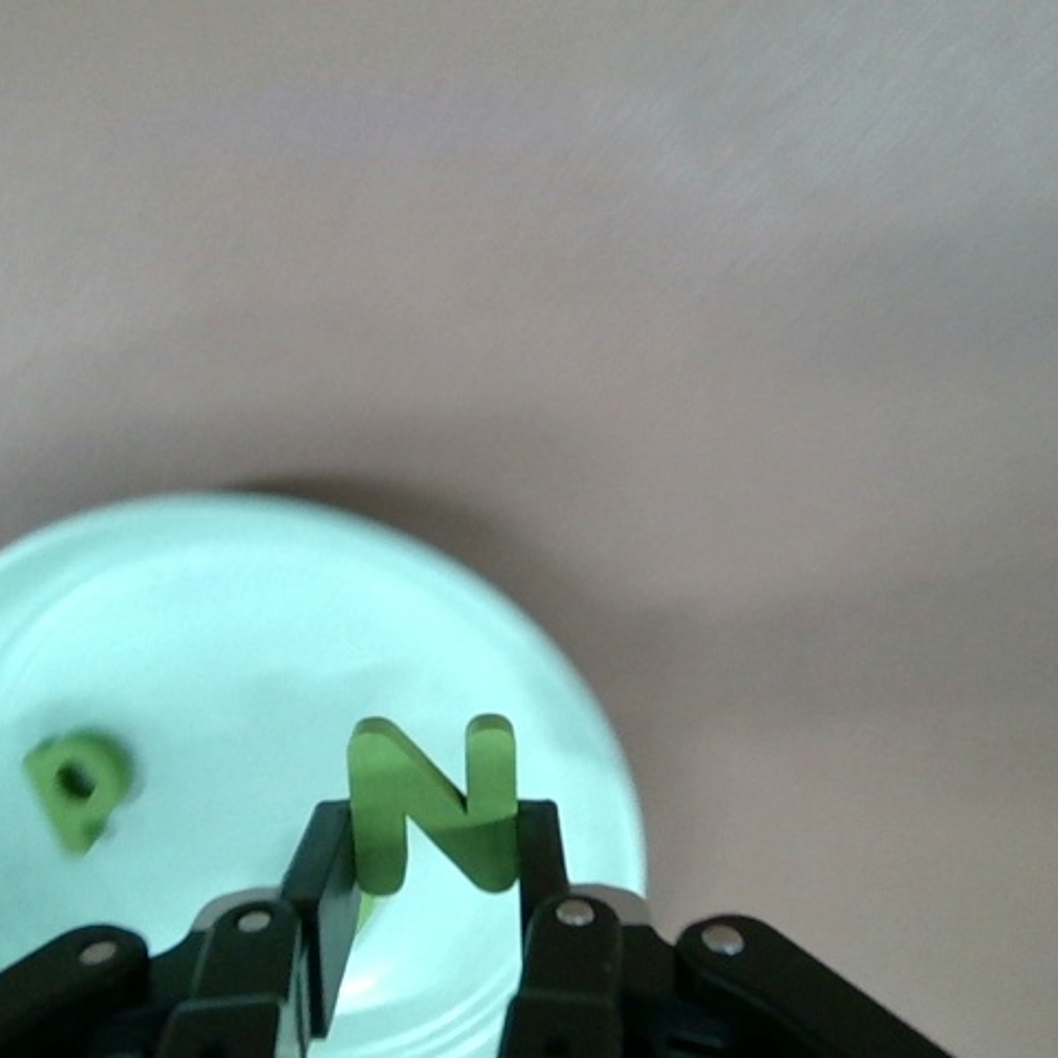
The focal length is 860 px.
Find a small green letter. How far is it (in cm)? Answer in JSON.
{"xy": [82, 772], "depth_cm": 23.0}
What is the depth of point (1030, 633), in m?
0.220
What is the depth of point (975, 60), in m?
0.187
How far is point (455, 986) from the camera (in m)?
0.239
